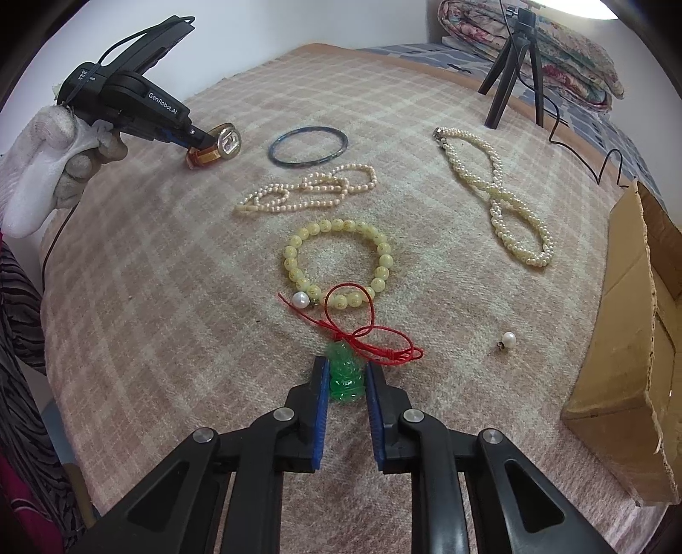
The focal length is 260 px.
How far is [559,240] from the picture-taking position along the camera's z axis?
5.89 inches

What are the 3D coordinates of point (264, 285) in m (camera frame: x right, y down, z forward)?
(-0.044, -0.006, 0.143)

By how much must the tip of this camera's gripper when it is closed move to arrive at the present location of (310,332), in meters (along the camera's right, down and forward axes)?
(-0.018, -0.018, 0.001)

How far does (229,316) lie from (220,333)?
11 mm

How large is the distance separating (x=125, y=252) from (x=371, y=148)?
23.4 cm

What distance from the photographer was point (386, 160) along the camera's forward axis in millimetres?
189

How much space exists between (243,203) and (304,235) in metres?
0.063

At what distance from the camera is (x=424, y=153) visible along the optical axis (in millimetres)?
193

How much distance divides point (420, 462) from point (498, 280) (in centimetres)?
12.1

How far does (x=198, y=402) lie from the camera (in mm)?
116

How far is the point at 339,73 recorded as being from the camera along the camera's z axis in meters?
0.308

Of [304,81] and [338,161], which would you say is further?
[304,81]

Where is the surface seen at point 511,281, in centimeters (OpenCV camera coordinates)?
(10.3, -0.9, 13.7)

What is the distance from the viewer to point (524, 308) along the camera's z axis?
12.8 cm

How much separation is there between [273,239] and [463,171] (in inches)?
6.14

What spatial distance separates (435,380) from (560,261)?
0.134 metres

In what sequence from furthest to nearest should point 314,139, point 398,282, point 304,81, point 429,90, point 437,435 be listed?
1. point 304,81
2. point 429,90
3. point 314,139
4. point 398,282
5. point 437,435

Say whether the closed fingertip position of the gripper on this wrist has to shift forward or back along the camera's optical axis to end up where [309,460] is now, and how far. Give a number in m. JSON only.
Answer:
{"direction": "back", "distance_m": 0.067}

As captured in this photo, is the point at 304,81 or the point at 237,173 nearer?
the point at 237,173

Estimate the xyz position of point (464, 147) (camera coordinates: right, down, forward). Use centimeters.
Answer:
(11.5, -14.1, 20.0)

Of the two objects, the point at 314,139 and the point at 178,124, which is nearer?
the point at 178,124

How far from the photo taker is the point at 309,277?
0.473ft

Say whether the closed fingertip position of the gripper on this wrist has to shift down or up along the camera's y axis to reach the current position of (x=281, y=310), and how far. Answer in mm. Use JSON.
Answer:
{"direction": "up", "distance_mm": 29}

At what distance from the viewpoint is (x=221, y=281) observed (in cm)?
14.6

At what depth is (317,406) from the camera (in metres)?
0.081

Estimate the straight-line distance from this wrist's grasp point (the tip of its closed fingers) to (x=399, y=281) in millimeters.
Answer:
54

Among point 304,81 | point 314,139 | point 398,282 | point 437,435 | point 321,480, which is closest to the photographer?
point 437,435
